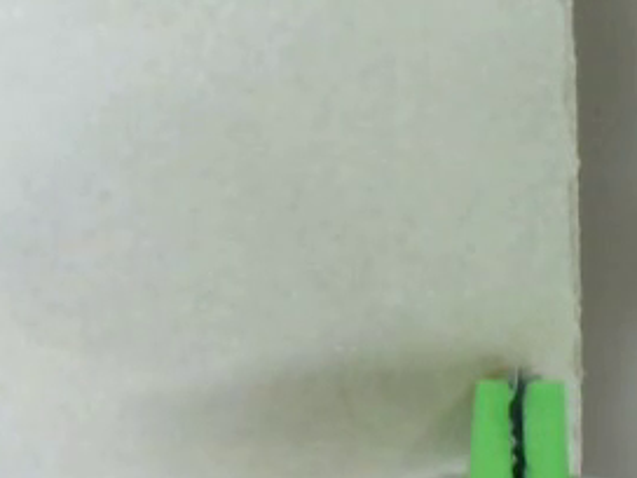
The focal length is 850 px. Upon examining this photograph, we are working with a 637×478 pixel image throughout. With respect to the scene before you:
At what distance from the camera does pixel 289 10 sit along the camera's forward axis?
109 mm

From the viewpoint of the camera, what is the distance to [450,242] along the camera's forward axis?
12.2cm

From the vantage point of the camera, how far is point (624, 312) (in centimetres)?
19.9

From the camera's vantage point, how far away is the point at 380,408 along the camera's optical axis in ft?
0.442

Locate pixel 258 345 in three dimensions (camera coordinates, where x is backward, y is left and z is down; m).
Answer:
(-0.131, 0.010, 0.017)

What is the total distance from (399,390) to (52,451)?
0.207 feet

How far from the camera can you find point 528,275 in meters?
0.123

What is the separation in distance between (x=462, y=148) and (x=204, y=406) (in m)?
0.060

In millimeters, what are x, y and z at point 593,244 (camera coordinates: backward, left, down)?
(-193, -66, 2)

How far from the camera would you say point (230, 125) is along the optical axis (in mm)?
117

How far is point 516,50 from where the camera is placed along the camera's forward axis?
10.8 centimetres

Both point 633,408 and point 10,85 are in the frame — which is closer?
point 10,85

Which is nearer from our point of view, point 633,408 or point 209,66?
point 209,66

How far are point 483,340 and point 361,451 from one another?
1.15 inches

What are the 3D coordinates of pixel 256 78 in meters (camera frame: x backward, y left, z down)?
(-0.114, 0.009, -0.022)

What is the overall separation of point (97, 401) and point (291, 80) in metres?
0.063

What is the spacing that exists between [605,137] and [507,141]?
77mm

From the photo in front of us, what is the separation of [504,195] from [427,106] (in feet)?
0.058

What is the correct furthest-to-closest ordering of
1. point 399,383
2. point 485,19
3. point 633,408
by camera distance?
point 633,408
point 399,383
point 485,19

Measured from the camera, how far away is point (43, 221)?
12.4 centimetres

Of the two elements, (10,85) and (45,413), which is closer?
(10,85)

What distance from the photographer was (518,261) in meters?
0.122

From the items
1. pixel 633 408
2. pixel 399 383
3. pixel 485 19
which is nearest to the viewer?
pixel 485 19
